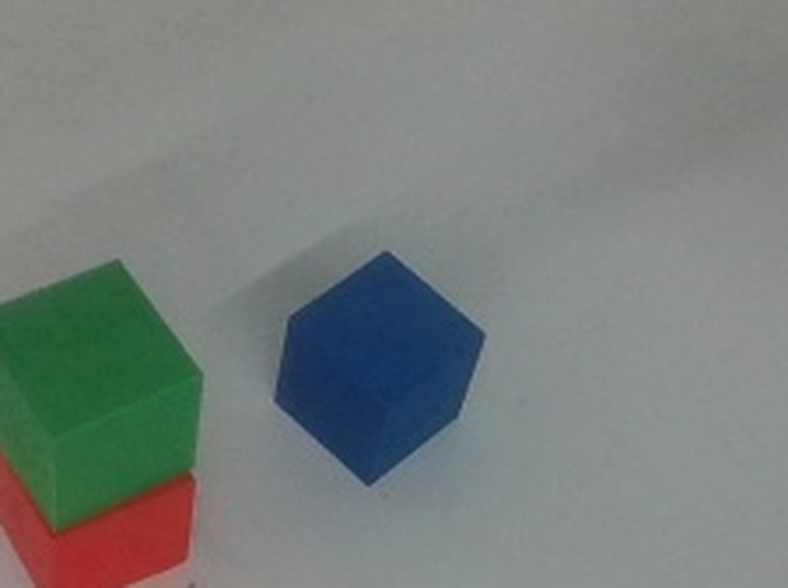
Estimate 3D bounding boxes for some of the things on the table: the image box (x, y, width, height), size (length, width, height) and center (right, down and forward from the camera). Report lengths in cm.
1. blue cube: [277, 252, 206, 231], [5.5, 5.3, 5.2], [-0.6, 3.3, 55.9] cm

